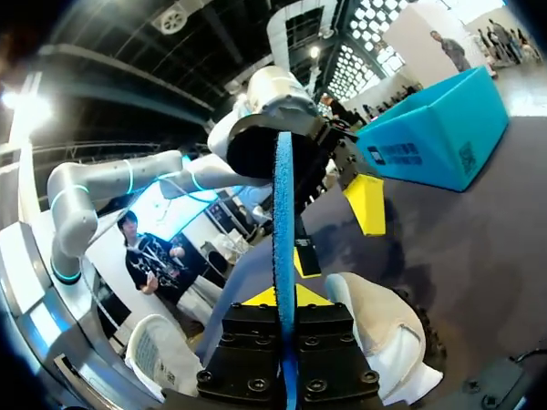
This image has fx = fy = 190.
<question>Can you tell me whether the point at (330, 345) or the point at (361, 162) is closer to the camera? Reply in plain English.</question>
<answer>Pretty sure it's the point at (330, 345).</answer>
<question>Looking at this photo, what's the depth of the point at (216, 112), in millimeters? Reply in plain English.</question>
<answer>Roughly 6179 millimeters.</answer>
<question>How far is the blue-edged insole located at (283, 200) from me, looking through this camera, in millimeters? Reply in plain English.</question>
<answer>Roughly 83 millimeters.</answer>
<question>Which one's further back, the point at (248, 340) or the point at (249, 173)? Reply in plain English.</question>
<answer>It's the point at (249, 173).</answer>
